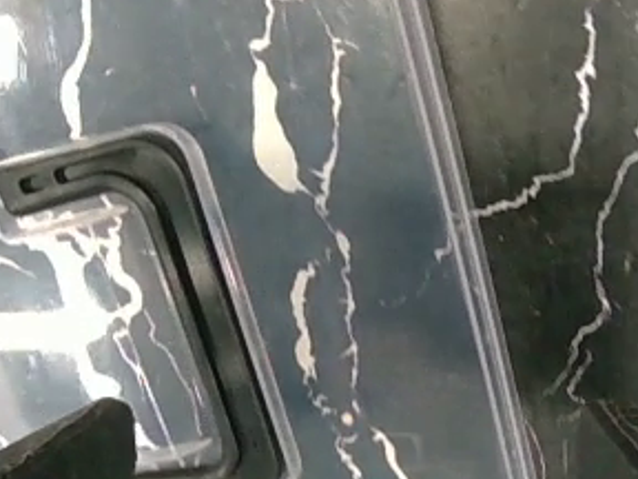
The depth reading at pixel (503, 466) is 18.9 cm.
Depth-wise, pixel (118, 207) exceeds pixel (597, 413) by 6.4 cm.
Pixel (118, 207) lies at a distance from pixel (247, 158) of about 3.2 cm.
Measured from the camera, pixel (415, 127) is 17.3 cm away.
